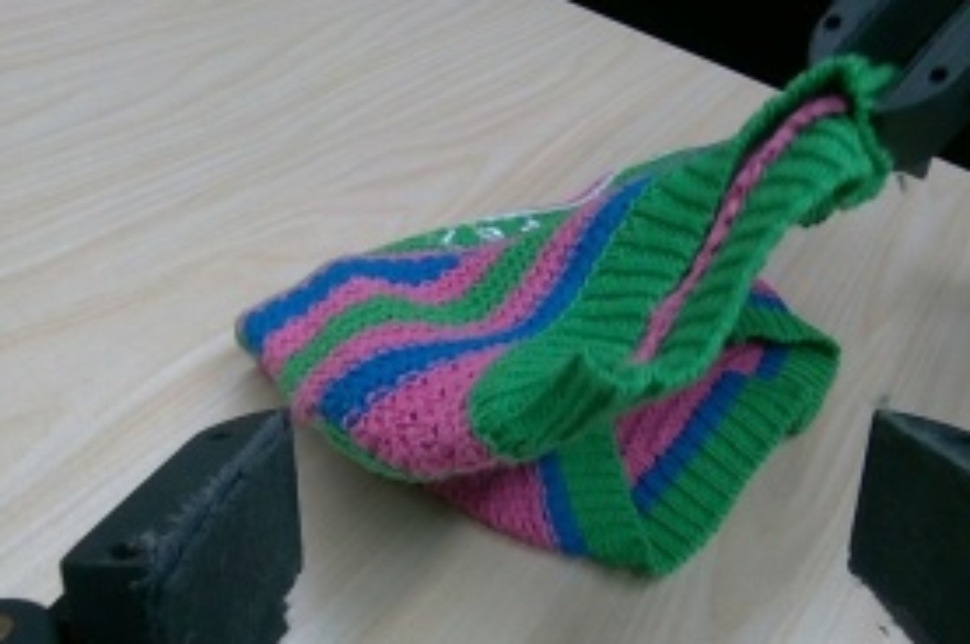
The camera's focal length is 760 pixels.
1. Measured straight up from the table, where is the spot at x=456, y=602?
0.0 cm
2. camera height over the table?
16.1 cm
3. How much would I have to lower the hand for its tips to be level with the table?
7.7 cm
